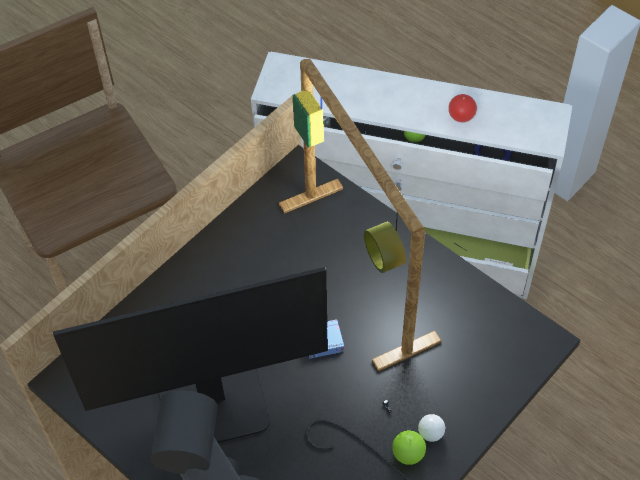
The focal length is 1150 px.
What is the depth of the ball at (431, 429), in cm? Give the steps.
True span: about 5.6 cm
Endpoints: (431, 414), (431, 441)
Apparent span = 441 - 414 = 27 px
Distance from the camera = focal length * true span / apparent span = 1150 * 5.6 / 27 = 238.5 cm
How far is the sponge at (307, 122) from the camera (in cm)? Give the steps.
True span: about 12.1 cm
Endpoints: (306, 91), (309, 146)
Apparent span = sqrt((309 - 306)^2 + (146 - 91)^2) = 55 px
Distance from the camera = focal length * true span / apparent span = 1150 * 12.1 / 55 = 253.0 cm
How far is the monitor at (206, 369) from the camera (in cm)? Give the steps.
True span: about 51.0 cm
Endpoints: (81, 400), (327, 341)
Apparent span = sqrt((327 - 81)^2 + (400 - 341)^2) = 253 px
Distance from the camera = focal length * true span / apparent span = 1150 * 51.0 / 253 = 231.8 cm
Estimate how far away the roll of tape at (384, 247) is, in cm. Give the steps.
True span: about 9.2 cm
Endpoints: (376, 226), (393, 268)
Apparent span = sqrt((393 - 376)^2 + (268 - 226)^2) = 45 px
Distance from the camera = focal length * true span / apparent span = 1150 * 9.2 / 45 = 235.1 cm
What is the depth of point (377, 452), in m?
2.428
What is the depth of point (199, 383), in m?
2.406
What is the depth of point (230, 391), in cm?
250.9
